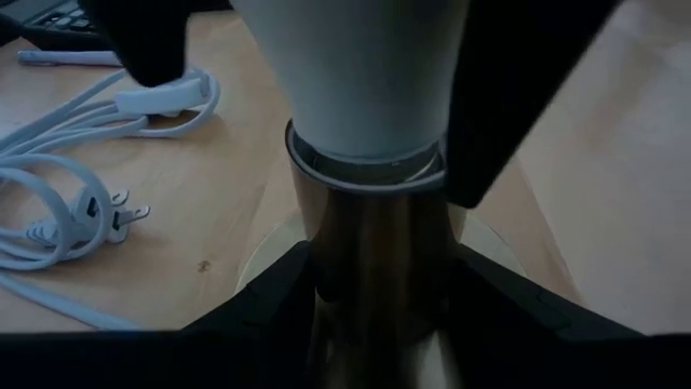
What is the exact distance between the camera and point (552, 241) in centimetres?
14.4

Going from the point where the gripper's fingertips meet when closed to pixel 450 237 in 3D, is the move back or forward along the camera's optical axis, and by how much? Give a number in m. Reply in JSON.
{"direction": "back", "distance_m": 0.027}

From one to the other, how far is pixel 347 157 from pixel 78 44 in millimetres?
376

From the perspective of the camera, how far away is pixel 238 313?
0.209 feet

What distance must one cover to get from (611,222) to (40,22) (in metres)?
0.470

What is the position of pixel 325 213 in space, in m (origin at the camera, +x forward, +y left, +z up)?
(0.075, 0.005, -0.003)

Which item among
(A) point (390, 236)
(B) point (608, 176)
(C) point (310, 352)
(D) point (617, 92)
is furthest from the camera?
(D) point (617, 92)

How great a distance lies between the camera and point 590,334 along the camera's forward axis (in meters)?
0.056

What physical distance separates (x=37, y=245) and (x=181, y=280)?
0.254 feet

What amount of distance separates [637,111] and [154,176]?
0.926 ft

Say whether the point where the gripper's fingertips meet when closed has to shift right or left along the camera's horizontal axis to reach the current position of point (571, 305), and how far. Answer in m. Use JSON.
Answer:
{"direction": "right", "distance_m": 0.033}

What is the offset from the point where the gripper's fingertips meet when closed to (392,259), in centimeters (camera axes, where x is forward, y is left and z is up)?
(-3.1, 0.0, 0.5)

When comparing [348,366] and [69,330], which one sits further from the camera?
[69,330]

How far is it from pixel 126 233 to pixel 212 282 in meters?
0.055

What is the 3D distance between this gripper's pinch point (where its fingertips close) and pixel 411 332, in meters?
0.024

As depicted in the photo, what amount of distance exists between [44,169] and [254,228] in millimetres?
148

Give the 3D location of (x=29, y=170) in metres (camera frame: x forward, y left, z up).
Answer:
(0.206, 0.189, 0.016)

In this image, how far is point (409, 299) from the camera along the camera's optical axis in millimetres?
88

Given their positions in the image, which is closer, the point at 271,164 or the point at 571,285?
the point at 571,285

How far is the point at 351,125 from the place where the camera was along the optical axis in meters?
0.062

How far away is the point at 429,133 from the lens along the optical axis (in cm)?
6.6

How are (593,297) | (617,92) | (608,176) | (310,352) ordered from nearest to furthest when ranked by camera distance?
(310,352) → (593,297) → (608,176) → (617,92)

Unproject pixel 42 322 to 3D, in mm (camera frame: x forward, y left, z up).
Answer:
(133, 118, -48)

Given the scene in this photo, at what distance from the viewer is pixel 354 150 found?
0.066 m

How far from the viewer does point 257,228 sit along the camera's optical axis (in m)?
0.160

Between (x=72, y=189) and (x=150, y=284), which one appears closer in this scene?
(x=150, y=284)

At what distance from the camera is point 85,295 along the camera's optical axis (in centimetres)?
14.1
